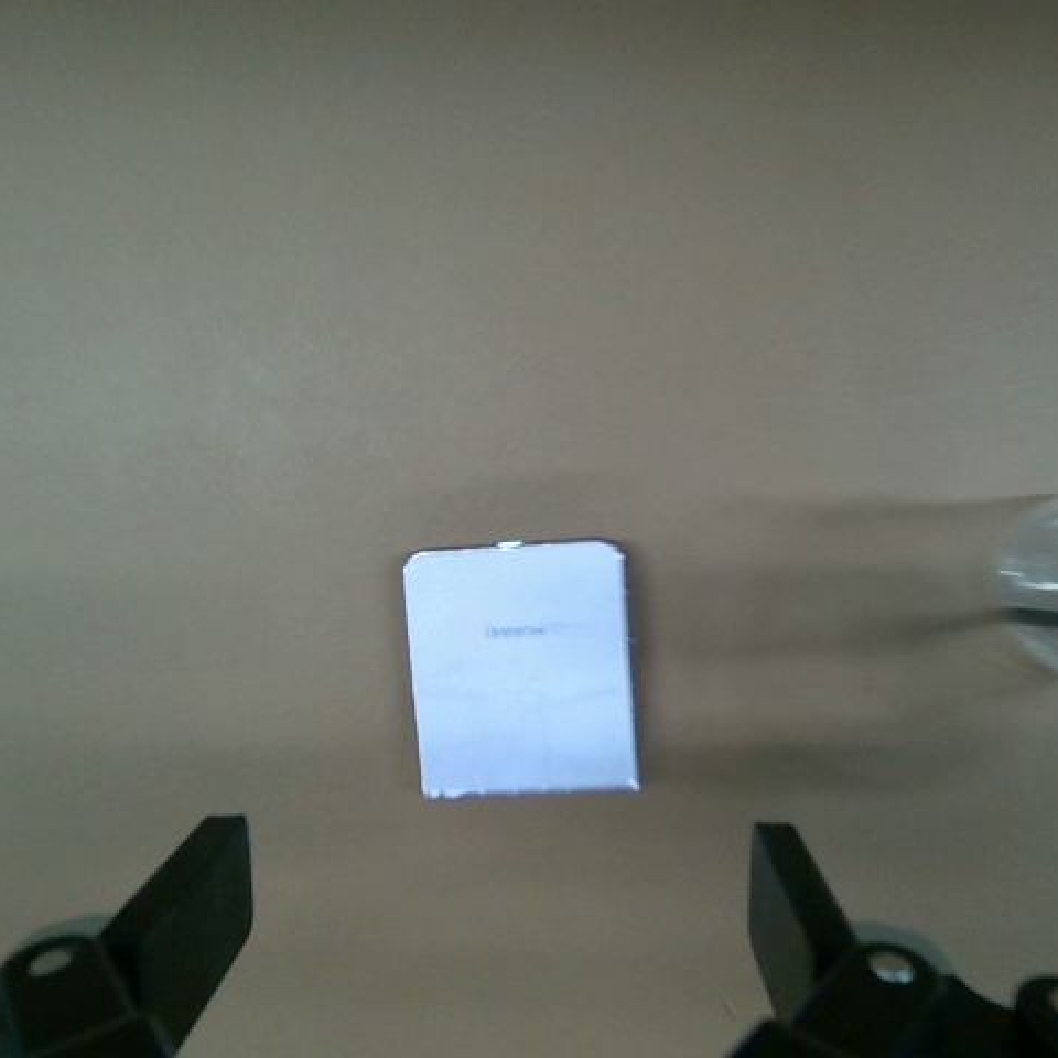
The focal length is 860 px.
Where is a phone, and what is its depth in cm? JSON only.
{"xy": [521, 668], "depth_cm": 29.7}
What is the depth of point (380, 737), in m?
0.307
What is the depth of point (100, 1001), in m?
0.099
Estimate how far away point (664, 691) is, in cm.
30.2
